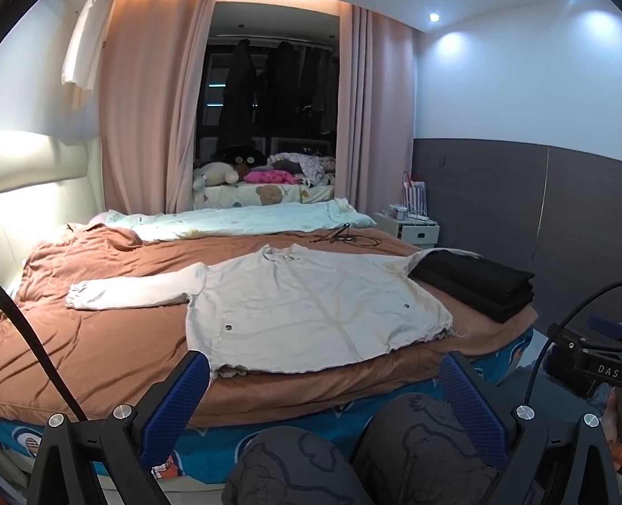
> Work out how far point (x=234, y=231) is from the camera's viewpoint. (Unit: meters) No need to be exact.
1.33
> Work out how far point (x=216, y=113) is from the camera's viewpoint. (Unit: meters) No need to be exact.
2.36
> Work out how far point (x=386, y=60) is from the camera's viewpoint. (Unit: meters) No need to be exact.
1.91
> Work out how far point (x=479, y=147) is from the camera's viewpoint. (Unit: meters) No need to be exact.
1.61
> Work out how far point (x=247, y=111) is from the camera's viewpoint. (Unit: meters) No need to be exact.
2.26
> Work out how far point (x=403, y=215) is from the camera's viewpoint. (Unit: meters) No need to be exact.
2.02
